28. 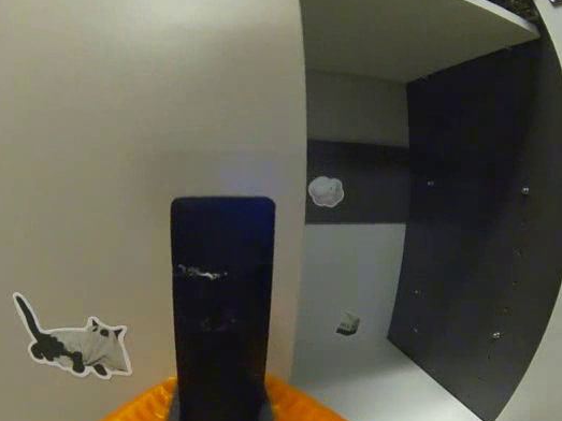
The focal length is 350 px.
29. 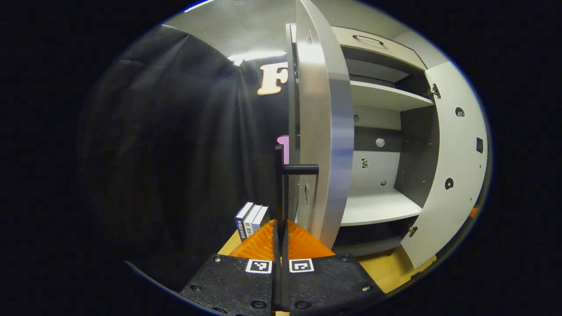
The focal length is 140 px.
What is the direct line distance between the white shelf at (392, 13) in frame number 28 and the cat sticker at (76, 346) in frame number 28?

35.6 centimeters.

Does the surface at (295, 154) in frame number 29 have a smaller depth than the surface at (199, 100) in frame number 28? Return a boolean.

False

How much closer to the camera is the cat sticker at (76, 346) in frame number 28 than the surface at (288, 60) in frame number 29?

16.2 centimeters.

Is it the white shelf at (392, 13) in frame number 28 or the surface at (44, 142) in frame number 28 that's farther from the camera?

The white shelf at (392, 13) in frame number 28.

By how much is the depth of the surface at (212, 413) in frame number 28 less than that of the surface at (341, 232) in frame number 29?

44.1 centimeters.

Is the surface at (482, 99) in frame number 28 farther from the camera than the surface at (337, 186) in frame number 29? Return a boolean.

True

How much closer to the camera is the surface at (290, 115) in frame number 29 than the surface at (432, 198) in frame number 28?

12.7 centimeters.

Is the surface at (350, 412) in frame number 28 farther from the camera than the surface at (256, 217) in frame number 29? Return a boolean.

False

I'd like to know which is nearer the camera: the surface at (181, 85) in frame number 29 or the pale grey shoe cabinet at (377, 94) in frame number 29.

The pale grey shoe cabinet at (377, 94) in frame number 29.

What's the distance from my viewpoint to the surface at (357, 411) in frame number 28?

33.2 centimeters.

